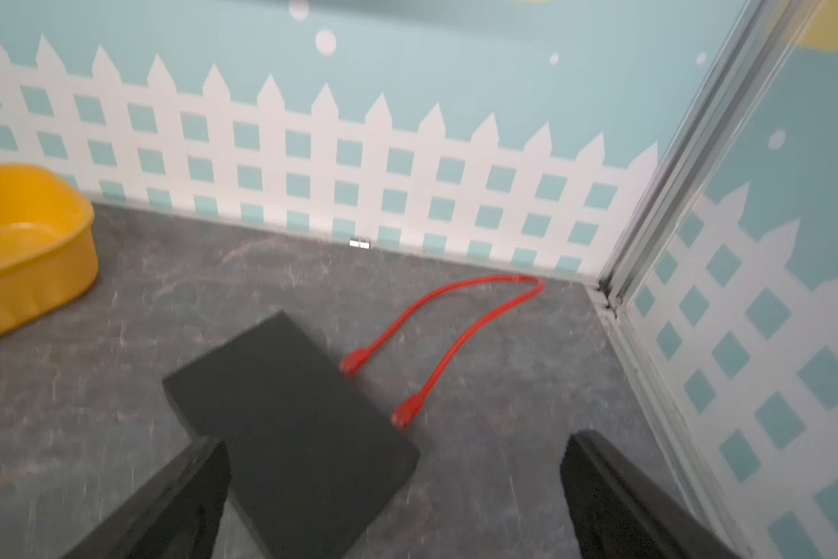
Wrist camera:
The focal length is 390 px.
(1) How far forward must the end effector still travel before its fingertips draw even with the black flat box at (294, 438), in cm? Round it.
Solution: 11 centimeters
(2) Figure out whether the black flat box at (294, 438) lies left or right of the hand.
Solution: left
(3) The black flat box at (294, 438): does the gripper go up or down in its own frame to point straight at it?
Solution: down
